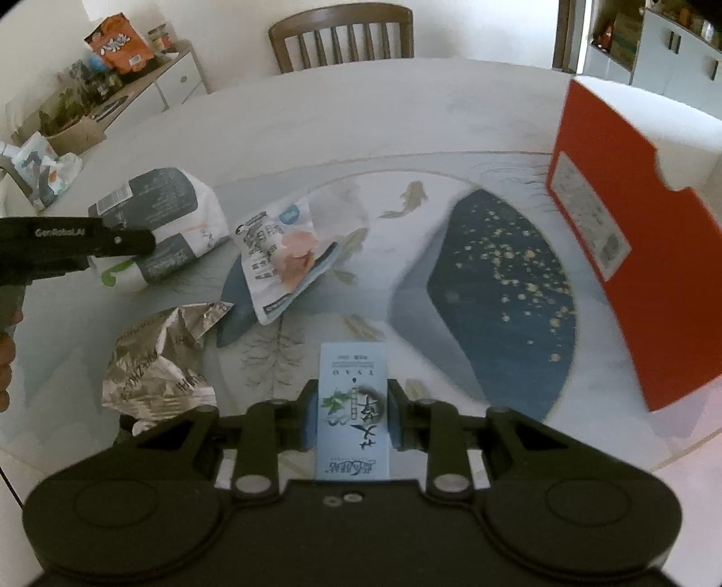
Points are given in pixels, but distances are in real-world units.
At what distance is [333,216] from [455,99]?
24.1 centimetres

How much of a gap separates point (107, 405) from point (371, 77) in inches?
18.93

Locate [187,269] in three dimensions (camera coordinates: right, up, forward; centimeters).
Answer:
(-13.7, 3.2, 25.0)

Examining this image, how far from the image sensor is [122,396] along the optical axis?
157mm

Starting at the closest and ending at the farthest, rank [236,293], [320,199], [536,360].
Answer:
[536,360], [236,293], [320,199]

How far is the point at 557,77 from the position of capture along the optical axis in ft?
1.223

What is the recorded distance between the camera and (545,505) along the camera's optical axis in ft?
0.151

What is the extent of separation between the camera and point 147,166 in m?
0.365

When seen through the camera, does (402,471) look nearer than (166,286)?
Yes

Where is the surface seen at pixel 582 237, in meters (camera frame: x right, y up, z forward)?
(0.171, 0.053, 0.206)

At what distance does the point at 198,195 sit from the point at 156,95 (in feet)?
2.604

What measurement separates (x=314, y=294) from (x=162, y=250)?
11.9cm

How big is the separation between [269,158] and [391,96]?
0.175 metres

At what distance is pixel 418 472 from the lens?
0.154 m

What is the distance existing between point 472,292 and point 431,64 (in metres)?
0.415

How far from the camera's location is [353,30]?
80.7 cm

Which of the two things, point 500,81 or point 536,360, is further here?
point 500,81

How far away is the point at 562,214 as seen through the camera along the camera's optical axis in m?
0.227

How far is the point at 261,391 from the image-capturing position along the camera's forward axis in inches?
7.47

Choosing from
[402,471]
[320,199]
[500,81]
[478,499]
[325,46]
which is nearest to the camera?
[478,499]

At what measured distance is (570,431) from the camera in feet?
0.495

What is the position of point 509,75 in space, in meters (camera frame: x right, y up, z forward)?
(0.231, 0.348, 0.373)
